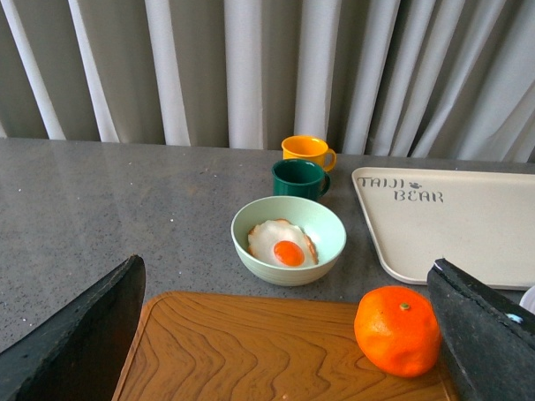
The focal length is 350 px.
the orange at 398,331 depth from viewpoint ... 28 cm
TCP lateral offset to the orange at 398,331 ... right by 11 cm
wrist cam up-down from the tool axis to the orange at 398,331 ... down by 16 cm
